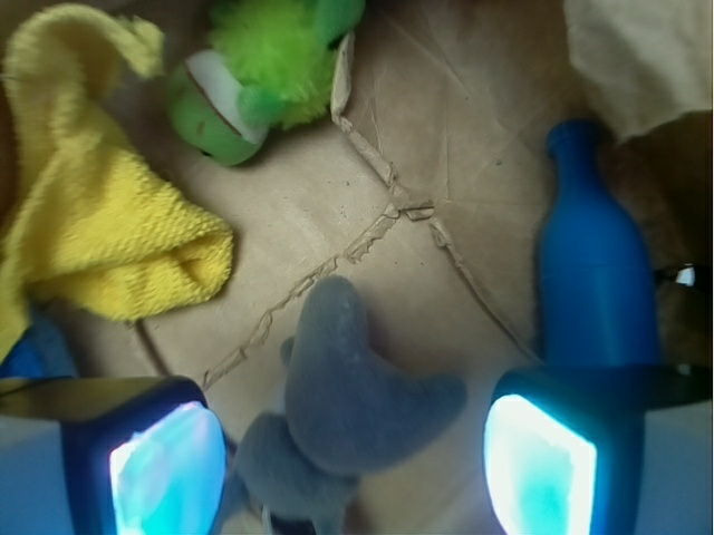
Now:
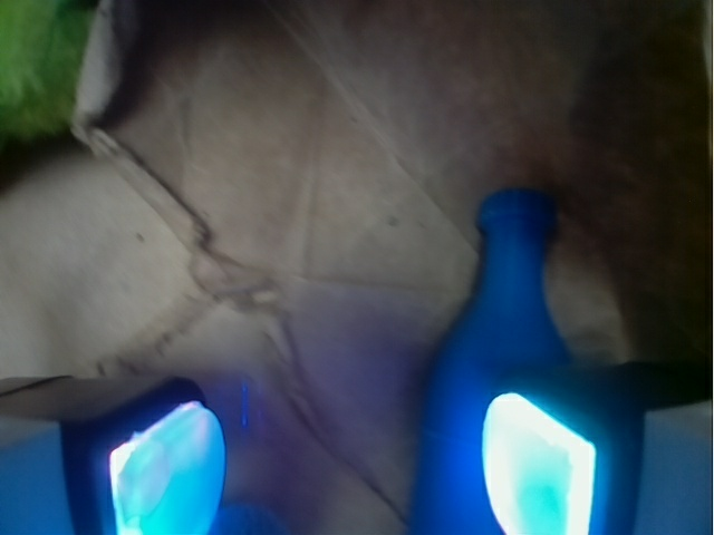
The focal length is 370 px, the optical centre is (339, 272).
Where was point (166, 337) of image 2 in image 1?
[372, 240]
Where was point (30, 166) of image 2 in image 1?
[278, 147]
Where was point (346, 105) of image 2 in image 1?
[462, 90]
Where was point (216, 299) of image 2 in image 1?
[399, 215]
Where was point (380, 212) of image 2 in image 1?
[491, 155]
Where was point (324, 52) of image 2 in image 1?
[445, 59]
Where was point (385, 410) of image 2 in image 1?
[509, 280]
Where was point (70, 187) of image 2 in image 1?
[305, 158]
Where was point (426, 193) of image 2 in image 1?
[519, 140]
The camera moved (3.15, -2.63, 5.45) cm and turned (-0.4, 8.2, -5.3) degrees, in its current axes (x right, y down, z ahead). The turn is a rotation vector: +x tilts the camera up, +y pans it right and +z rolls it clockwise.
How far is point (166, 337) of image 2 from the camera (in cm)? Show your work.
Match in image 1: (372, 240)
Lens distortion: small
Without the rotation = (372, 240) rotated by (0.4, -8.2, 5.3) degrees = (322, 238)
Shift in x = 322 - 166 = 156 px
Pixels from centre = 322 - 339 = -17 px
Depth = (focal length * move right - pixels from centre * move ahead) / shift = (370 * 3.15 - (-17) * 5.45) / 156 = (1165.5 - (-92.65)) / 156 = 1258.15 / 156 = 8.1 cm
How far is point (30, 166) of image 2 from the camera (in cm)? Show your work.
Match in image 1: (278, 147)
Lens distortion: too large to triangulate
Estimated depth ≈ 7.6 cm
